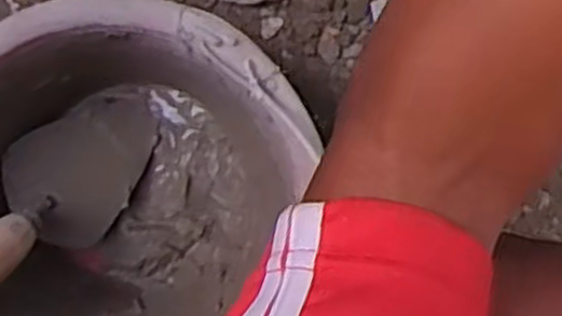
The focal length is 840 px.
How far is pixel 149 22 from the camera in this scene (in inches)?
19.63

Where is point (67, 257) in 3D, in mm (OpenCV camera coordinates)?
(-153, 71, 606)

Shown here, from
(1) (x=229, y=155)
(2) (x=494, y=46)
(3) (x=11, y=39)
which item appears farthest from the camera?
(1) (x=229, y=155)

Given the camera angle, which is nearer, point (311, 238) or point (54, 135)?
point (311, 238)

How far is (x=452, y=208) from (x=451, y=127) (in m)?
0.028

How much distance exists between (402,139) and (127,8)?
27.2 cm

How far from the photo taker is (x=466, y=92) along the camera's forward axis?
25.6 centimetres

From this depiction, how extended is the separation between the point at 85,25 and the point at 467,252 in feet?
1.041

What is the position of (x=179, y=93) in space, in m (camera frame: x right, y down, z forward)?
(-0.078, -0.050, 0.644)

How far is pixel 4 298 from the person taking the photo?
1.769 feet

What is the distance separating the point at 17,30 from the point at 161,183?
196 mm

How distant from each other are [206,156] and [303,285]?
39.8cm

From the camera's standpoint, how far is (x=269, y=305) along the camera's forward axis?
0.845ft

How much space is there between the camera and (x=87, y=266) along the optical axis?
0.620 m

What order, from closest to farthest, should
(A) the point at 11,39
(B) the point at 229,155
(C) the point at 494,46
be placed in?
(C) the point at 494,46
(A) the point at 11,39
(B) the point at 229,155

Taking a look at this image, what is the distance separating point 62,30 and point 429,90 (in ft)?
1.012

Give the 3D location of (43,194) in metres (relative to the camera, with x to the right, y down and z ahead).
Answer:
(-0.168, 0.026, 0.597)

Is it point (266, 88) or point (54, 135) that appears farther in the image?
point (54, 135)

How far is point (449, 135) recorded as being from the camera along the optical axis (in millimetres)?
262

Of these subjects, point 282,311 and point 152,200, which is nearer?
point 282,311

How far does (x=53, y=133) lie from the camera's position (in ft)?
1.987

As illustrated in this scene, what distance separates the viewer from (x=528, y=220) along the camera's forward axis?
2.126ft

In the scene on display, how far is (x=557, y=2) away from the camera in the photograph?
236mm
